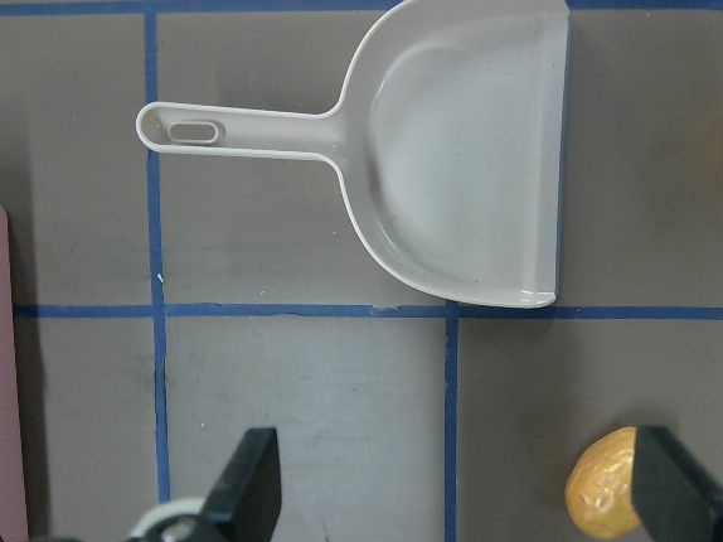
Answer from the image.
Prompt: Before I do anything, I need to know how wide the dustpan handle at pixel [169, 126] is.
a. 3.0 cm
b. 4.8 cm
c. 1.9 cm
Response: a.

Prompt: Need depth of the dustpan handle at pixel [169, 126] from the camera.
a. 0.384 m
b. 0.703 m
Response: a.

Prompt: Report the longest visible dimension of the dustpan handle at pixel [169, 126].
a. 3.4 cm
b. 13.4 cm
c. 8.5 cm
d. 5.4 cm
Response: b.

